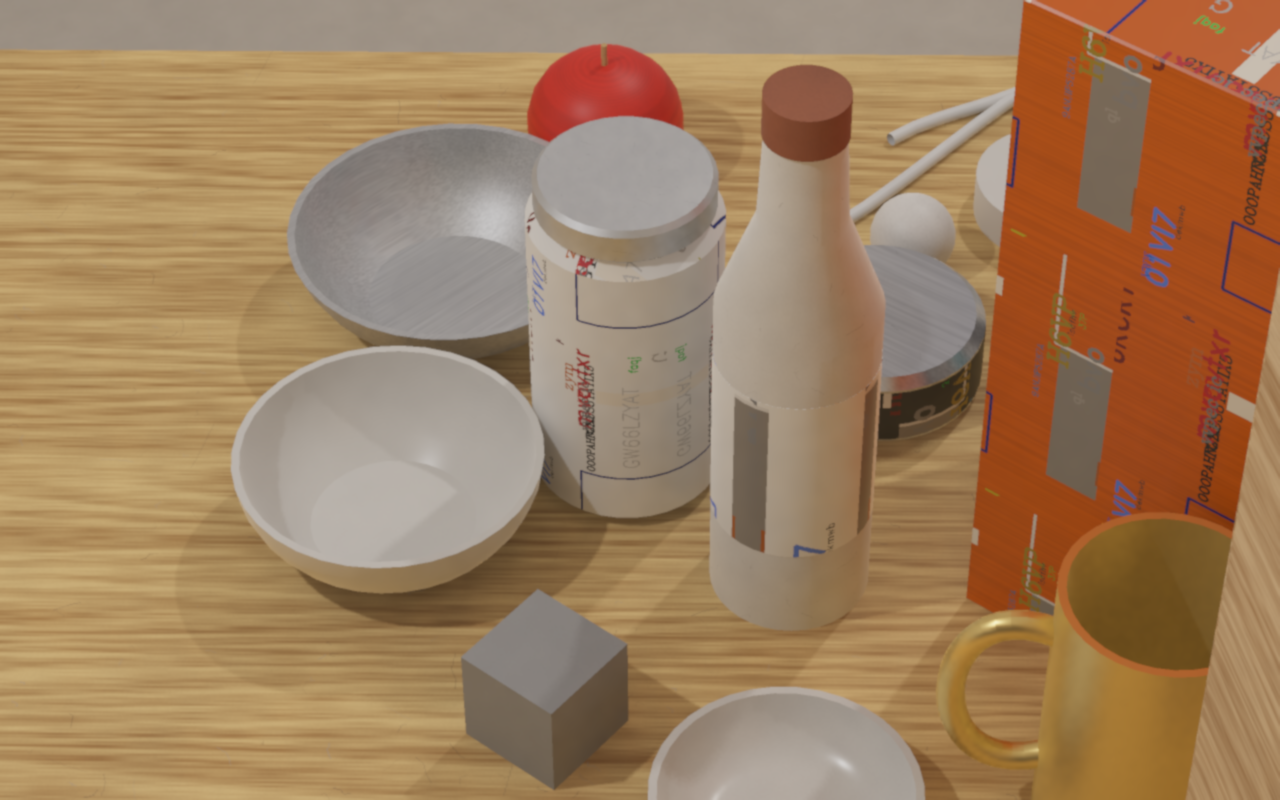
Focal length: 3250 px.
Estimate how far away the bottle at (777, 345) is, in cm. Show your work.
Actual span ≈ 5.9 cm
Edge pixels: (713, 342), (882, 352)
Apparent span = √((882 − 713)² + (352 − 342)²) = 169 px
Depth = focal length × actual span / apparent span = 3250 × 5.9 / 169 = 113.5 cm
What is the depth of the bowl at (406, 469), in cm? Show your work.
Actual span ≈ 11.6 cm
Edge pixels: (231, 469), (541, 469)
Apparent span = 541 − 231 = 310 px
Depth = focal length × actual span / apparent span = 3250 × 11.6 / 310 = 121.6 cm
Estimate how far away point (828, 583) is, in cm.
119.1
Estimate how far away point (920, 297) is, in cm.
128.4
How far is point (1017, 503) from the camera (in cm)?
116.4
